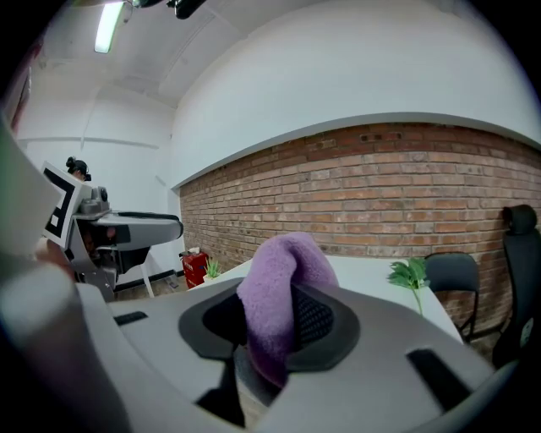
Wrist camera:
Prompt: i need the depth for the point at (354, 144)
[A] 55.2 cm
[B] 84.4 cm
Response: [A]

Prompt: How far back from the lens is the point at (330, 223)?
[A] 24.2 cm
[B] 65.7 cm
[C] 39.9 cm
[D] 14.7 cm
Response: [B]

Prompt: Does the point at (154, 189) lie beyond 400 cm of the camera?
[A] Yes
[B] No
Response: [B]

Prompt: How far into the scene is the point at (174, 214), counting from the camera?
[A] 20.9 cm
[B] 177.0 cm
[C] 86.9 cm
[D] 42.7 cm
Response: [B]

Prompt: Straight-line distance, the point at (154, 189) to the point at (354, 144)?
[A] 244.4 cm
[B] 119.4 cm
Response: [A]

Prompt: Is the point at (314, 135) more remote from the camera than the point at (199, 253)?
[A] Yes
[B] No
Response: [B]

